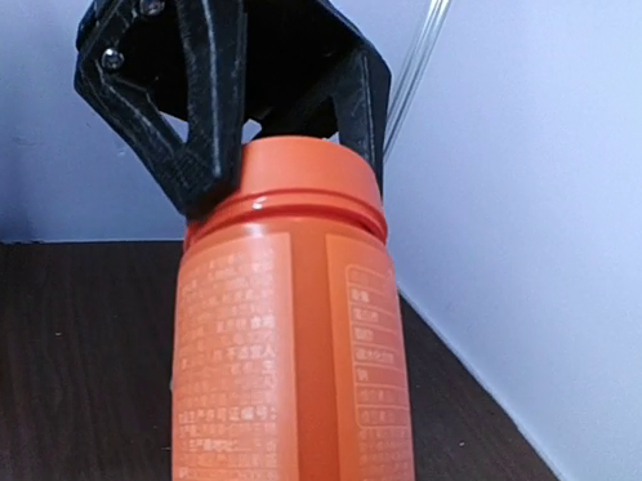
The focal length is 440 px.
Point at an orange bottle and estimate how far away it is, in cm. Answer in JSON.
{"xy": [295, 453], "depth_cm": 6.8}
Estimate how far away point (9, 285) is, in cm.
51.4
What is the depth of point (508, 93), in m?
0.624
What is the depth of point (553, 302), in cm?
58.6
